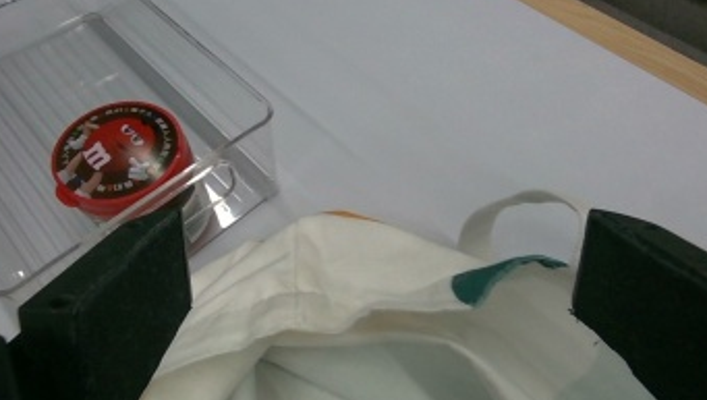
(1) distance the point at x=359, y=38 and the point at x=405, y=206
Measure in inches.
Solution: 6.7 in.
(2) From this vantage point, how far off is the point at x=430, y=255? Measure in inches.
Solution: 8.8 in.
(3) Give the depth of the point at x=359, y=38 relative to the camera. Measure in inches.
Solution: 15.4 in.
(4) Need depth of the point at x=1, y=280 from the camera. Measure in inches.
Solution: 10.2 in.
